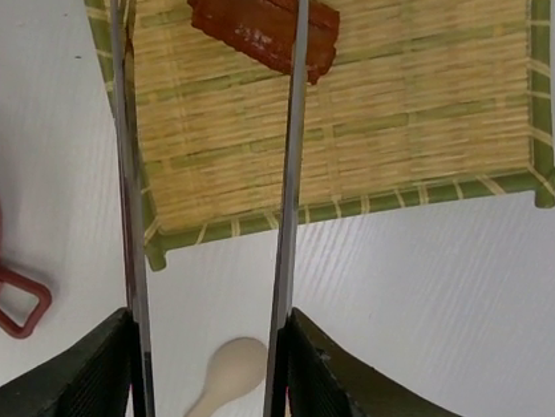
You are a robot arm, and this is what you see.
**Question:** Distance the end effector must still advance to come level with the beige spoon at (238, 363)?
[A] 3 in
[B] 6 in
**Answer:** [A] 3 in

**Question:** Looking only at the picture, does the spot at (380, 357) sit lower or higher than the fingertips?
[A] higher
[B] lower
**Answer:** [B] lower

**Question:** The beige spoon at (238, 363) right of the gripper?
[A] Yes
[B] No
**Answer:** [A] Yes

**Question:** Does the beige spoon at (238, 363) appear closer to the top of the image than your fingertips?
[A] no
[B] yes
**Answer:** [A] no

